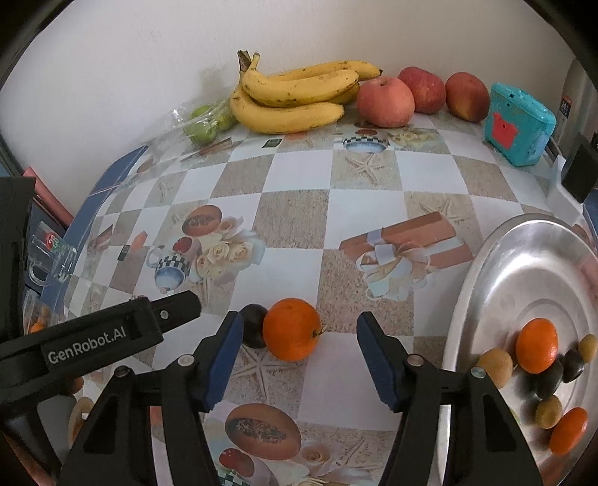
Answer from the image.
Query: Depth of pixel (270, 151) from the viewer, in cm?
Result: 25.0 centimeters
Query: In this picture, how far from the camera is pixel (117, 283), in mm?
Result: 215 millimeters
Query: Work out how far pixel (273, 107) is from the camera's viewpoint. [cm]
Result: 25.8 centimeters
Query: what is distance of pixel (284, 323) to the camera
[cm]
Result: 11.7 centimeters
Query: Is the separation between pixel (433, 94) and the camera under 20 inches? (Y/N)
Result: Y
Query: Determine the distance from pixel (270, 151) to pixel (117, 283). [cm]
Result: 24.9 centimeters
